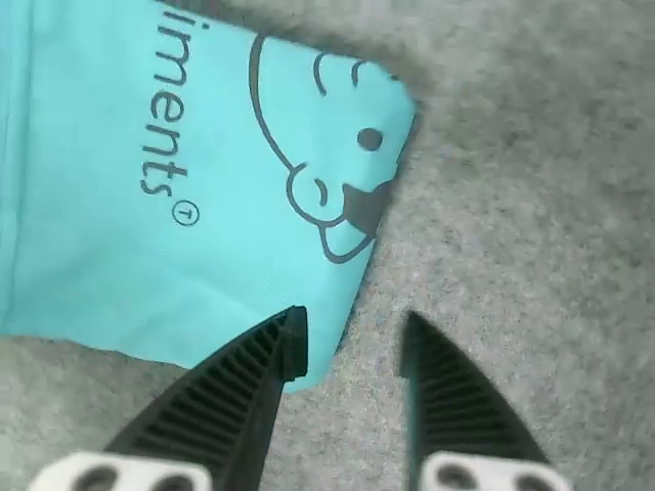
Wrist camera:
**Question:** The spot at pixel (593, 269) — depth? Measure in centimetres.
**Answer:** The camera is 21.0 centimetres from the spot at pixel (593, 269).

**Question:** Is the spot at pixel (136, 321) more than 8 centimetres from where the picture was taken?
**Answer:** Yes

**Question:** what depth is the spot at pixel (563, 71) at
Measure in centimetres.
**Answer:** I'd say 19.2 centimetres.

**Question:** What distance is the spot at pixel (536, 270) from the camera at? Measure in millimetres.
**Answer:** The depth is 211 millimetres.

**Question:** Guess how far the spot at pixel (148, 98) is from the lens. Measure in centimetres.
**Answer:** 17.7 centimetres from the camera.

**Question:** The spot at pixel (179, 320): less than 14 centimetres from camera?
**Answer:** No

